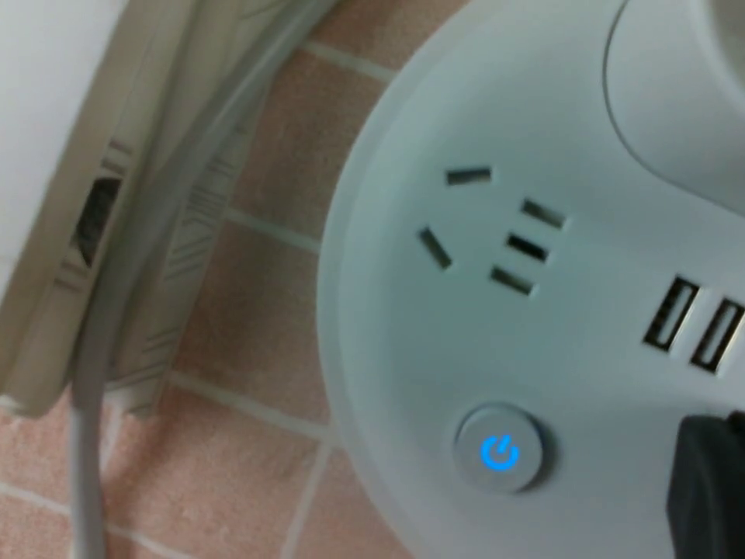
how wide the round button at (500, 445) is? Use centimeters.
1.5 centimeters
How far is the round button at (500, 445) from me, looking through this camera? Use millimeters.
122 millimeters
